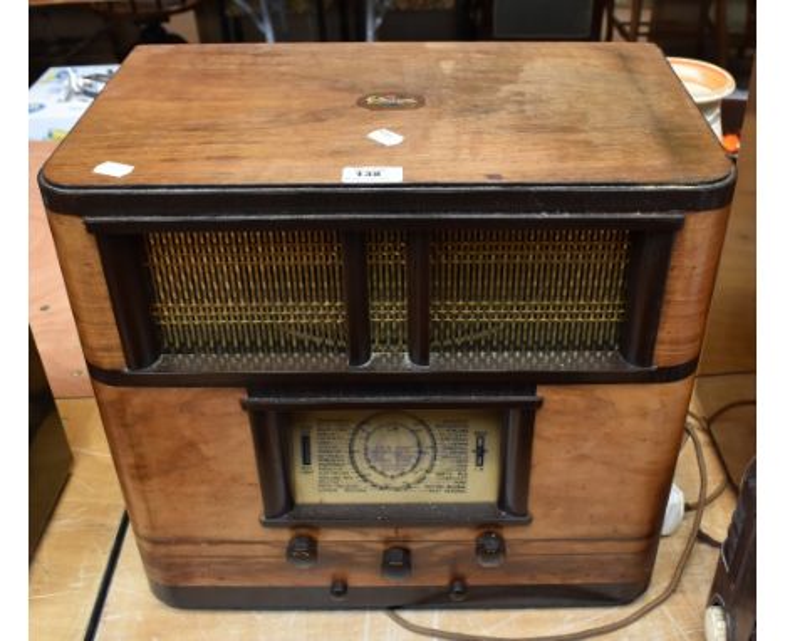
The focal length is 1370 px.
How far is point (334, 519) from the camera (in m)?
1.064
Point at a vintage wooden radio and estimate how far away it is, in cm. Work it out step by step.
Pixel: (393, 316)
Endpoints: (71, 301), (700, 321)
Size in the image = sqrt((700 - 71)^2 + (321 - 301)^2) = 629 px
Physical size ≈ 45.6 cm
Depth = focal length * physical size / size in the image = 1370 * 45.6 / 629 = 99.3 cm
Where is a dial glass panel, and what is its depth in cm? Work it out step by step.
Pixel: (395, 457)
Endpoints: (291, 458), (499, 455)
Size in the image = sqrt((499 - 291)^2 + (458 - 455)^2) = 208 px
Physical size ≈ 16.1 cm
Depth = focal length * physical size / size in the image = 1370 * 16.1 / 208 = 106.0 cm
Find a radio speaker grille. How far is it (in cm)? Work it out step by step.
Pixel: (460, 276)
Endpoints: (155, 292), (624, 292)
Size in the image = 624 - 155 = 469 px
Physical size ≈ 33.4 cm
Depth = focal length * physical size / size in the image = 1370 * 33.4 / 469 = 97.6 cm
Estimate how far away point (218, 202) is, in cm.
90.9
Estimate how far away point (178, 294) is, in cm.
97.2
